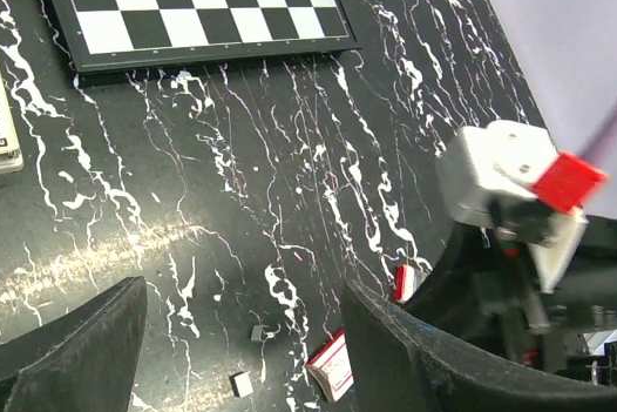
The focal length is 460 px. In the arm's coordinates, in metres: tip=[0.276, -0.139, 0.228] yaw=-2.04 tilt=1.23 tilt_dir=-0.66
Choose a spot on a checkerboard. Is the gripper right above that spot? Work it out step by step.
Checkerboard: pixel (135, 7)
Spot straight below the gripper: (100, 336)
Gap right in the image ≈ -0.005 m, ignoring height (the point only appears right of the landing spot because of the viewpoint)
Gap up in the image ≈ 0.266 m
Image right, in the arm's axes = (cos(yaw), sin(yaw)) = (cos(-2.04), sin(-2.04)) = (-0.452, -0.892)
Image up, in the arm's axes = (-sin(yaw), cos(yaw)) = (0.892, -0.452)
Move = gap right * image right + gap up * image up = -0.005 * (-0.452, -0.892) + 0.266 * (0.892, -0.452) = (0.240, -0.116) m
Goal = tip + move = (0.276, -0.139) + (0.240, -0.116) = (0.516, -0.255) m
Length of the move = sqrt(0.240^2 + (-0.116)^2) = 0.267 m
Lined up (within 0.02 m)? 0.267 >= 0.02, so no
